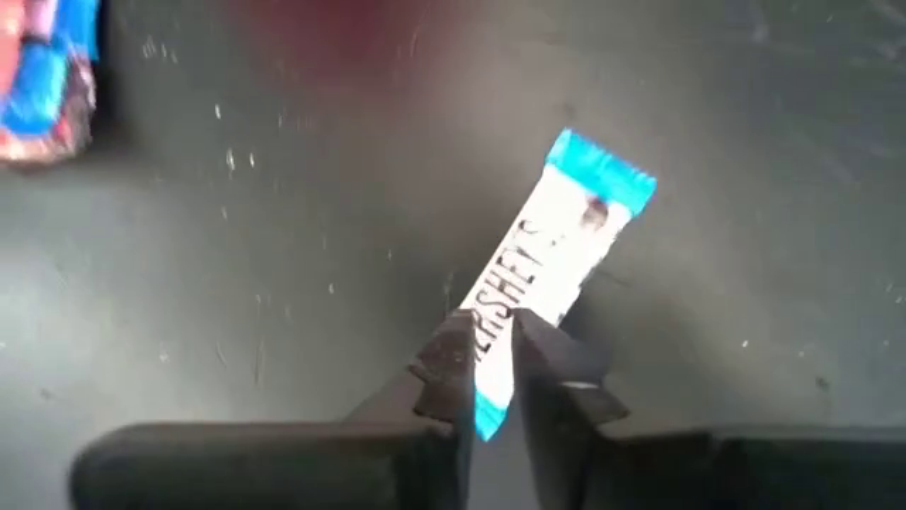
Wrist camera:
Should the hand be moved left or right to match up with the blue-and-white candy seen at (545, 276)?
right

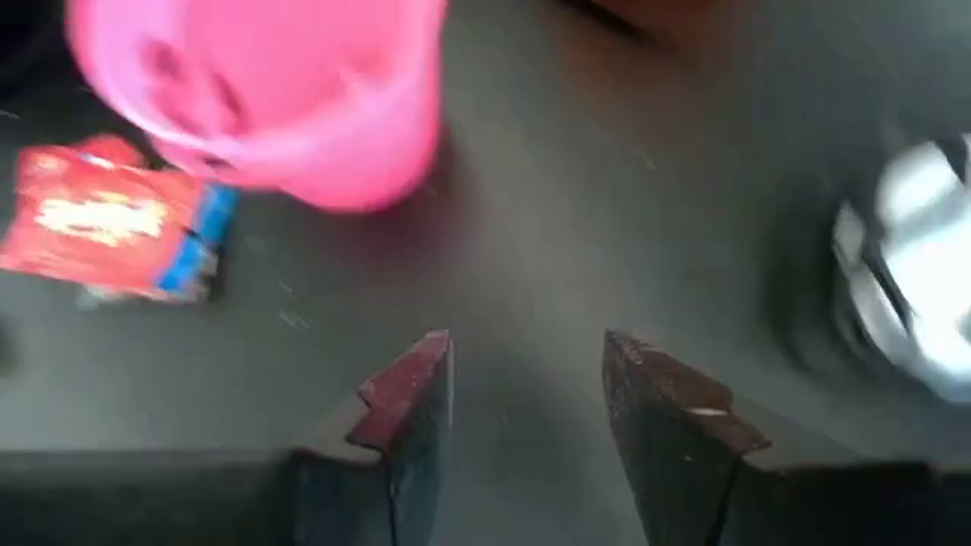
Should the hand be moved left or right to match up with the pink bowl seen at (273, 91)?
left

